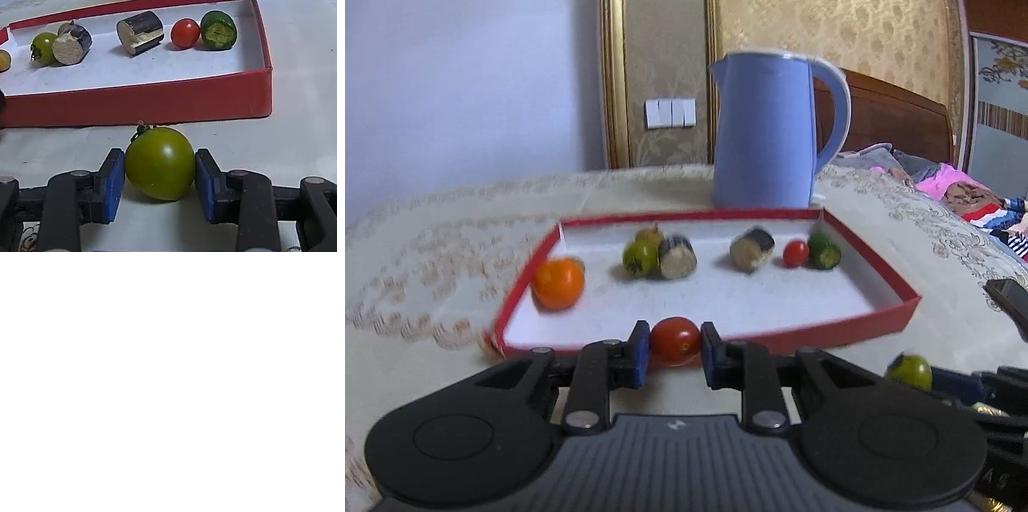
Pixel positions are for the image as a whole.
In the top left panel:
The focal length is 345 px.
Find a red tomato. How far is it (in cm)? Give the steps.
Position in the image: (185, 33)
Edges: (185, 18), (185, 49)
Apparent size = 49 - 18 = 31 px
Actual size: about 2.8 cm
Distance from the camera = focal length * actual size / apparent size = 345 * 2.8 / 31 = 31.2 cm
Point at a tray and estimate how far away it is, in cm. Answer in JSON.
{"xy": [144, 107], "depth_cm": 21.9}
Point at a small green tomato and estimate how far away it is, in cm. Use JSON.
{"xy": [44, 46], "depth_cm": 34.5}
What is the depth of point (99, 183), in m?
0.101
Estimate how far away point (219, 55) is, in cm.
29.3
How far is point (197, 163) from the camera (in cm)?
13.4
